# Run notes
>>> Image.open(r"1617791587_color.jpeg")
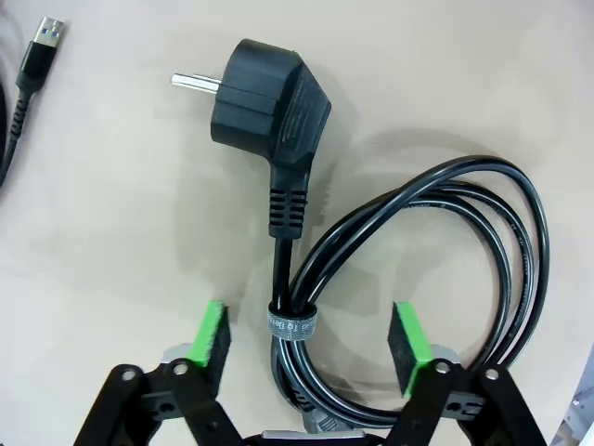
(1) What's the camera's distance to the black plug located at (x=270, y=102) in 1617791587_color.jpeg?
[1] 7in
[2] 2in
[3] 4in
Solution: 3
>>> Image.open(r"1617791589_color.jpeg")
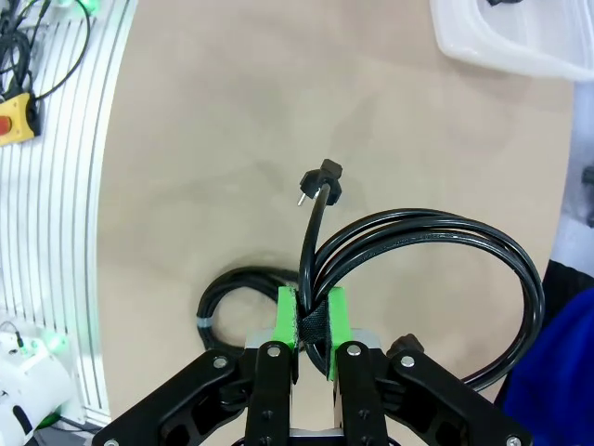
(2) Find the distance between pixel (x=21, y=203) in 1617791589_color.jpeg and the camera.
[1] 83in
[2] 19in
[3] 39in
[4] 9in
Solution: 2
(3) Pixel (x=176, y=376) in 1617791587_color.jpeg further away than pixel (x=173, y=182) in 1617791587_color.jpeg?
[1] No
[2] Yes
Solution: 1
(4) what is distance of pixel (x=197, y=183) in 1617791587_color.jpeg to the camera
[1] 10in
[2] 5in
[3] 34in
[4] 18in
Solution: 2
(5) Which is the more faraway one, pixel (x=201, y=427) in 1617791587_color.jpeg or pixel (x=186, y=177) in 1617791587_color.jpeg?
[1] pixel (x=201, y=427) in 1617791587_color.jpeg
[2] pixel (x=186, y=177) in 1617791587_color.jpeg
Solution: 2
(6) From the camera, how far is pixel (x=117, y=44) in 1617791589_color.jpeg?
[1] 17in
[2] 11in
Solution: 1
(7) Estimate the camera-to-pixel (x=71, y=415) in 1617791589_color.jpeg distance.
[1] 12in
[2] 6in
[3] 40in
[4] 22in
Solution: 4
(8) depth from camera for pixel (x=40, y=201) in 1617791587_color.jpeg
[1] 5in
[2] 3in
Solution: 1
